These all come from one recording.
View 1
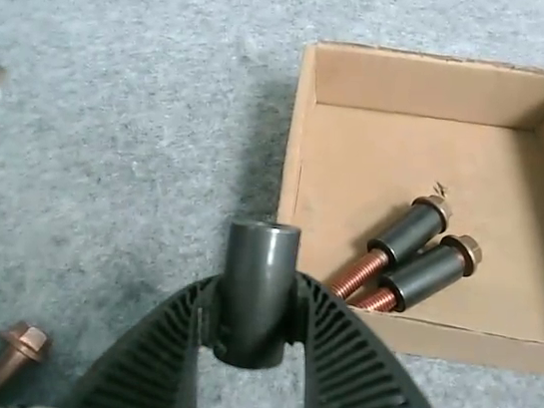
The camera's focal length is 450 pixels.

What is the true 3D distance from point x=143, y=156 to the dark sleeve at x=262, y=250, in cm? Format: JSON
{"estimate_cm": 15.3}
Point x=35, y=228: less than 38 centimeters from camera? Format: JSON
{"estimate": true}
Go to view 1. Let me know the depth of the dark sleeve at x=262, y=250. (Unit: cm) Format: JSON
{"estimate_cm": 10.3}
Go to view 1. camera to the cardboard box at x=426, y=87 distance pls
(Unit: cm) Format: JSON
{"estimate_cm": 24.8}
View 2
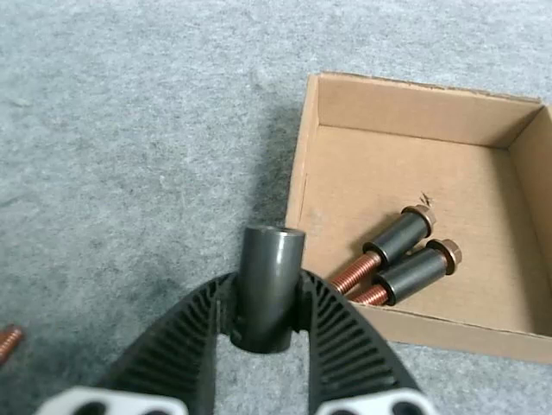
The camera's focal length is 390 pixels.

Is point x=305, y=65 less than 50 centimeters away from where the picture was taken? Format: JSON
{"estimate": true}
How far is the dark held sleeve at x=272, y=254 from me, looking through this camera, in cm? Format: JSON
{"estimate_cm": 10.7}
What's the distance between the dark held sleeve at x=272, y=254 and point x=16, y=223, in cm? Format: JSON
{"estimate_cm": 17.1}
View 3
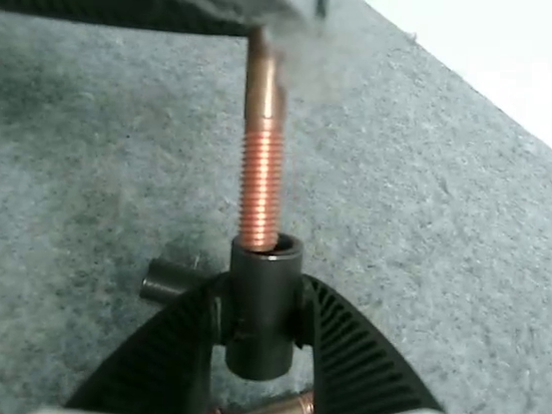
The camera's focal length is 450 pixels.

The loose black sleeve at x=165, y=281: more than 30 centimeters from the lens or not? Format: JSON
{"estimate": false}
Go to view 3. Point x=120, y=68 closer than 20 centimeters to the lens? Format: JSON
{"estimate": false}
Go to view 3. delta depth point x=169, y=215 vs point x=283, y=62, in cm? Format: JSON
{"estimate_cm": 10.8}
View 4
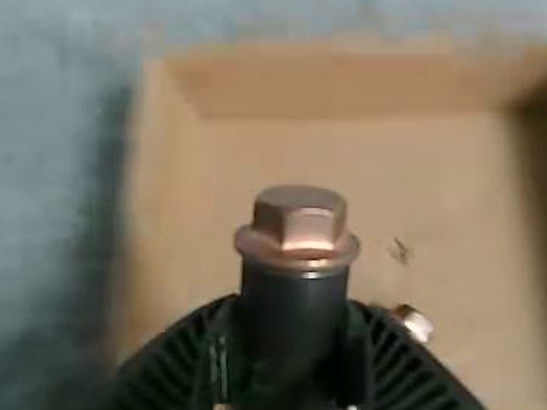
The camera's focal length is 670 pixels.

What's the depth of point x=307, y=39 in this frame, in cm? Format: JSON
{"estimate_cm": 27.9}
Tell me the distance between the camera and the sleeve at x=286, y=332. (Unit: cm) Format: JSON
{"estimate_cm": 11.8}
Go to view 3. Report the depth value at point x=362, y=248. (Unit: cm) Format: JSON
{"estimate_cm": 24.9}
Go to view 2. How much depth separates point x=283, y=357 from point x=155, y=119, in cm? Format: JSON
{"estimate_cm": 9.2}
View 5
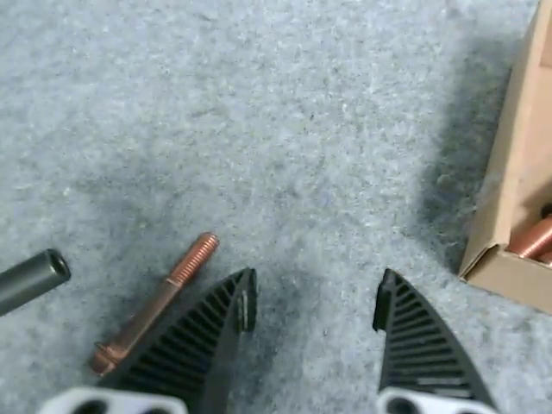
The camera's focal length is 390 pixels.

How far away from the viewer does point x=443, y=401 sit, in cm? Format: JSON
{"estimate_cm": 7.2}
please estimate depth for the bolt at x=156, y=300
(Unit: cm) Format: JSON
{"estimate_cm": 16.5}
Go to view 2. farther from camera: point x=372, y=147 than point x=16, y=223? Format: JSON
{"estimate": true}
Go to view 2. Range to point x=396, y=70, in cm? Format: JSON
{"estimate_cm": 32.2}
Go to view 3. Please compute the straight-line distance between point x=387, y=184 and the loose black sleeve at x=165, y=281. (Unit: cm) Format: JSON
{"estimate_cm": 16.3}
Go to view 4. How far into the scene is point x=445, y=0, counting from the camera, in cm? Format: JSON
{"estimate_cm": 28.8}
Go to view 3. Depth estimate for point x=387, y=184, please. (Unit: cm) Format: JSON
{"estimate_cm": 29.2}
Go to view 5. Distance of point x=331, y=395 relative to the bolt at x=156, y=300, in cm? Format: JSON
{"estimate_cm": 8.0}
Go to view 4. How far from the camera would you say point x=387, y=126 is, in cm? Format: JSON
{"estimate_cm": 25.6}
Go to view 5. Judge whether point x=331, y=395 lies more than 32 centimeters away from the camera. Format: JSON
{"estimate": false}
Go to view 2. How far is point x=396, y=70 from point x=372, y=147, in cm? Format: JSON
{"estimate_cm": 10.3}
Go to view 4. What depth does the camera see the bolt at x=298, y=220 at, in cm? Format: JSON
{"estimate_cm": 11.5}
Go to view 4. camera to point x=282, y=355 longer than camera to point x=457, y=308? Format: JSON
{"estimate": false}
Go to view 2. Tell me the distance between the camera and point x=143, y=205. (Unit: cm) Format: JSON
{"estimate_cm": 21.9}
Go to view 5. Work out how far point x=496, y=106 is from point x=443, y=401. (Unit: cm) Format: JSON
{"estimate_cm": 18.6}
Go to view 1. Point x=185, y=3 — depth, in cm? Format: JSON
{"estimate_cm": 33.0}
